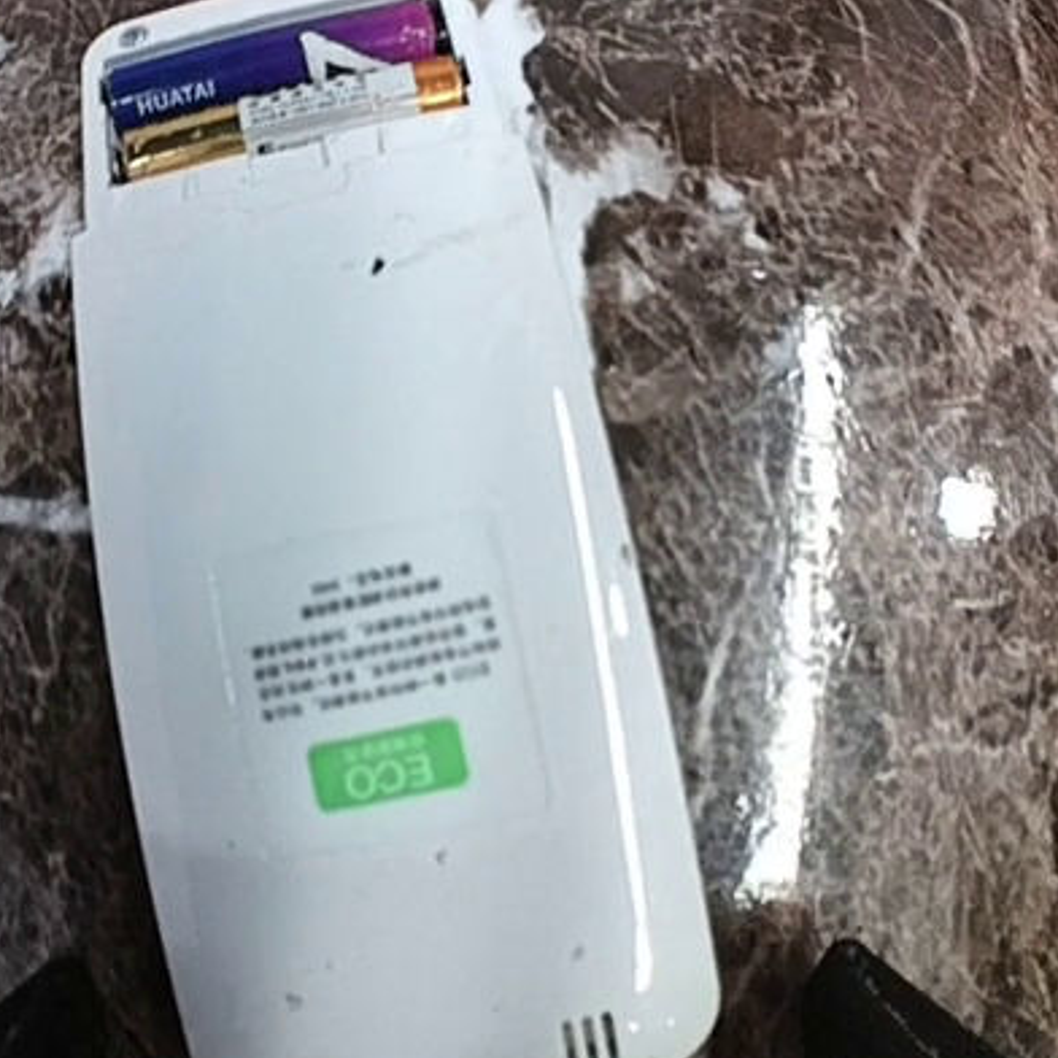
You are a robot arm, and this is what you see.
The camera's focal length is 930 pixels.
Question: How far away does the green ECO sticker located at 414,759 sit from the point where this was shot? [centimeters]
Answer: The green ECO sticker located at 414,759 sits about 8.5 centimeters away.

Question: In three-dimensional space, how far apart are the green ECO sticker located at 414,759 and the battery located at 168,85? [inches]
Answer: Around 3.4 inches, point to point.

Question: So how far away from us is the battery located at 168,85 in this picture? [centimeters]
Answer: It's about 10.6 centimeters away.

